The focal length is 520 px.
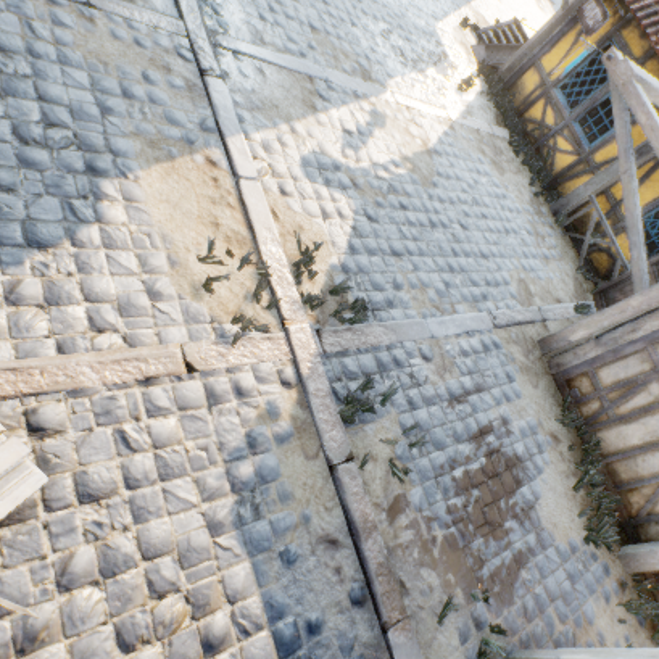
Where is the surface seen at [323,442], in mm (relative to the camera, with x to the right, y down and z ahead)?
(-38, 1049, 4839)

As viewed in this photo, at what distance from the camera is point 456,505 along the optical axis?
215 inches

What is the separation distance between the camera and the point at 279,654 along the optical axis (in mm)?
3907

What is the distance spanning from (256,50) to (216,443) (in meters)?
5.27

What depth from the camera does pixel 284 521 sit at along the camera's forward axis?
4368mm

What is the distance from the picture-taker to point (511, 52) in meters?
11.6

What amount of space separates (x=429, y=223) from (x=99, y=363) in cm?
500

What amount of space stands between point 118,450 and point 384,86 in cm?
711

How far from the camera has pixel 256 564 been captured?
4.10 m

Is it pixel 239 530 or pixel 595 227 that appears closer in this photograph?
pixel 239 530

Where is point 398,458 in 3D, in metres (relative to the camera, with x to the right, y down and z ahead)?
(0.74, 1.33, 5.30)

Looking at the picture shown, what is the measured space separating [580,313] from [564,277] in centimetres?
81

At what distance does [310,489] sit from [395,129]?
5863mm

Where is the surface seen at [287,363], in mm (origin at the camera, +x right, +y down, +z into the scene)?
(-381, 325, 5064)

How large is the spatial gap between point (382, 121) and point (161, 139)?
3.82 meters

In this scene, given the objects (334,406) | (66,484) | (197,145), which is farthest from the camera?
(197,145)

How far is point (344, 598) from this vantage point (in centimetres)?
435

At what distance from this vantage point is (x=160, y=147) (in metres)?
5.35

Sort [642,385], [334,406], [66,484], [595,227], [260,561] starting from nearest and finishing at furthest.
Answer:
[66,484] → [260,561] → [334,406] → [642,385] → [595,227]

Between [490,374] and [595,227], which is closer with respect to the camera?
[490,374]

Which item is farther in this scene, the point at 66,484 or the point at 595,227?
the point at 595,227

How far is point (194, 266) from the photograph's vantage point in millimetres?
4958

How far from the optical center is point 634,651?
411 cm
